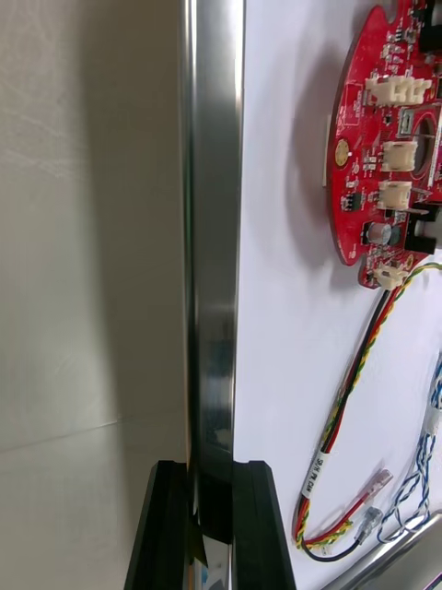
The round red circuit board seen at [382, 139] sits 5.3 in from the camera.
The z-distance from the camera to the surface at [348, 521] is 9.6 in.
Of the surface at [63, 120] and the surface at [331, 23], the more distant from the viewpoint is the surface at [331, 23].
Between the surface at [363, 374] and the surface at [25, 300], the one closer to the camera is the surface at [25, 300].
Checking the surface at [396, 506] against the surface at [131, 311], the farther from the camera turns out to be the surface at [396, 506].
A straight line from the round red circuit board seen at [382, 139] to the surface at [63, 120] would be 4.4 in long.
